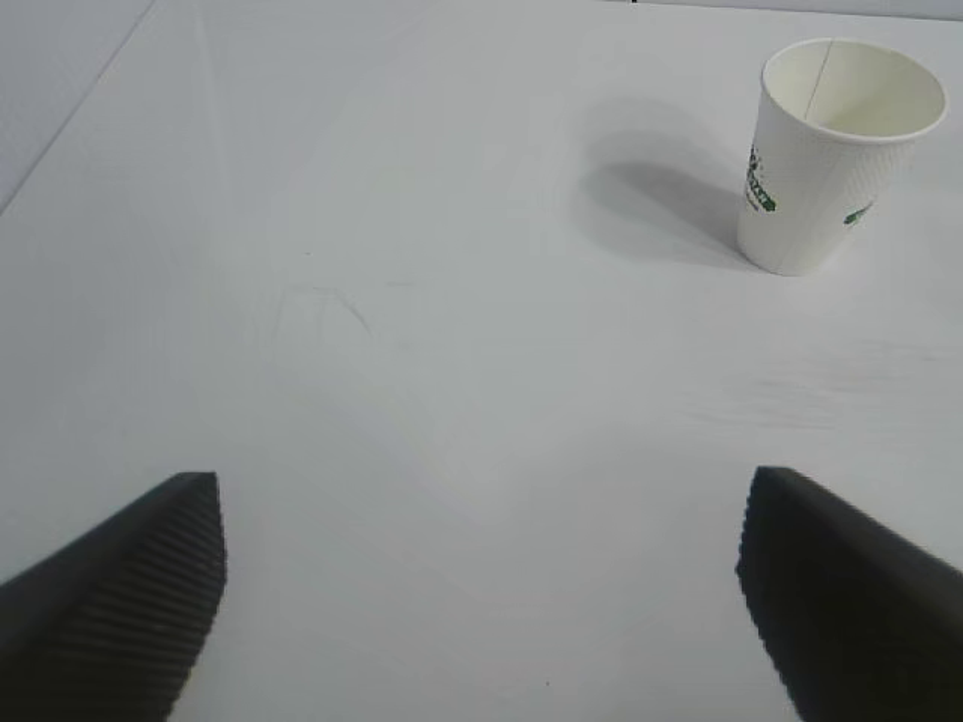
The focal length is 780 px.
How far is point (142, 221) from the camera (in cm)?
51.6
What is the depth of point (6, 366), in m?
0.448
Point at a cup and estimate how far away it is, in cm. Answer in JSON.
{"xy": [847, 106], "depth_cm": 44.6}
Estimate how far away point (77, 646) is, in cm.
8.3
